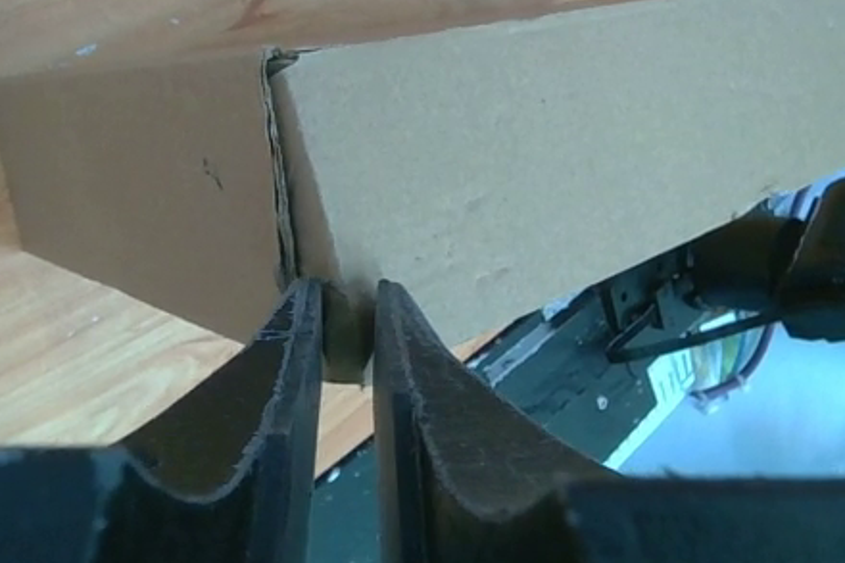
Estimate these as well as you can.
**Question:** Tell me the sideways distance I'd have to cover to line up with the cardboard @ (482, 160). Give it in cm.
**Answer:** right: 2.8

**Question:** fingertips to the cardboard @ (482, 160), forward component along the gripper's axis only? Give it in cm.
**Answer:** 3.1

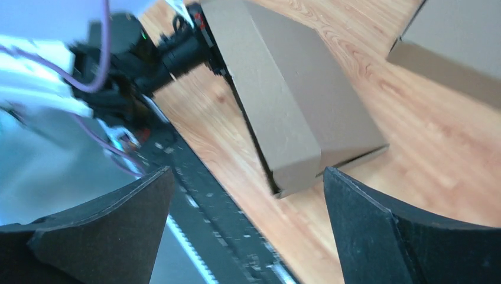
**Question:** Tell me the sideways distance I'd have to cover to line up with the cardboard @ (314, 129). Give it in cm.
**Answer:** right: 8.0

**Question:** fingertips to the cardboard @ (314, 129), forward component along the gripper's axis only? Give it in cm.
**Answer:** 11.2

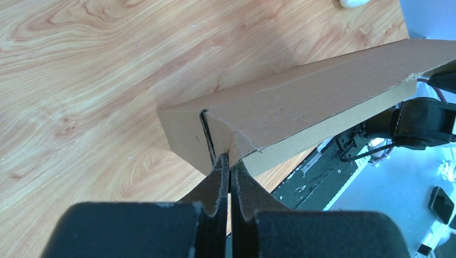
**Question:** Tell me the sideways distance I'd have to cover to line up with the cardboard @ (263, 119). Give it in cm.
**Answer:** right: 2.1

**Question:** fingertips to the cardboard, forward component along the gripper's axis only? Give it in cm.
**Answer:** 1.8

